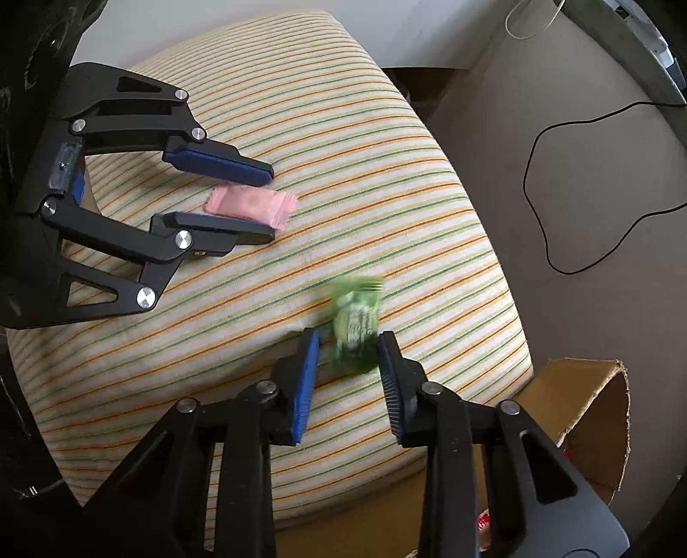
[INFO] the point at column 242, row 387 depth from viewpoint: 12 centimeters
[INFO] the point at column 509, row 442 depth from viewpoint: 5 centimeters
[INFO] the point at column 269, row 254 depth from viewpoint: 13 centimeters
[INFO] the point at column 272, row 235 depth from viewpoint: 13 centimeters
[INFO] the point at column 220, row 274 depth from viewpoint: 13 centimeters
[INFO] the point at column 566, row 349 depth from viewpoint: 37 centimeters
